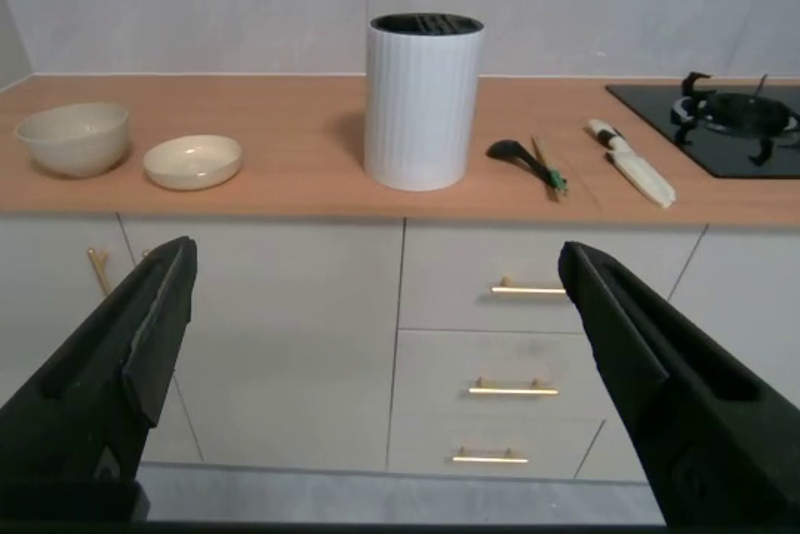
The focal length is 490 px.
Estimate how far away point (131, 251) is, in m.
0.680
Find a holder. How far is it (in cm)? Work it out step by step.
Pixel: (422, 98)
Opposite edges: (368, 100), (475, 102)
Span in pixels = sqrt((475 - 368)^2 + (102 - 100)^2) = 107 px
True span: about 12.7 cm
Distance = focal length * true span / span in pixels = 490 * 12.7 / 107 = 58.2 cm
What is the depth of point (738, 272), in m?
0.659
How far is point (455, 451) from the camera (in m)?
0.935
